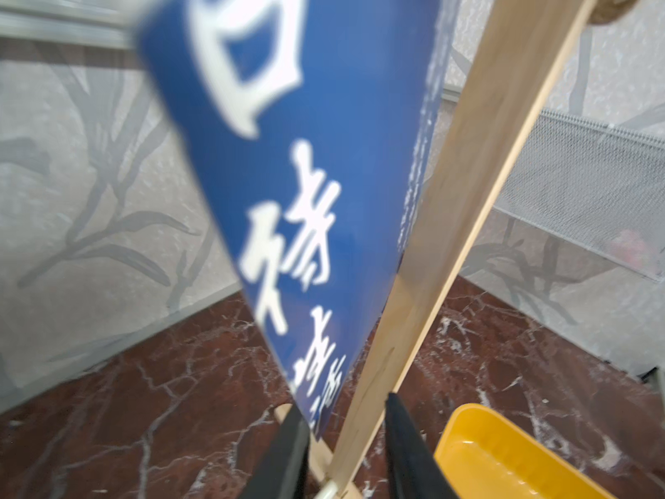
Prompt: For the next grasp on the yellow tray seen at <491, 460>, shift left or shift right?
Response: Going by the photo, right.

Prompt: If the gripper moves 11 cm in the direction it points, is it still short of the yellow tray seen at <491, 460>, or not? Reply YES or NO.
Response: YES.

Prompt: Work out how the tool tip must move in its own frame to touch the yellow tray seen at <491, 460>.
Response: You'd move 19.8 cm to the right, 32.8 cm down and 15.6 cm forward.

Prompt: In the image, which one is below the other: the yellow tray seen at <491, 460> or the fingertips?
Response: The yellow tray seen at <491, 460> appears below the fingertips in the image.

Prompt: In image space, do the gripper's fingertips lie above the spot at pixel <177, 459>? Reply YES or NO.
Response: YES.

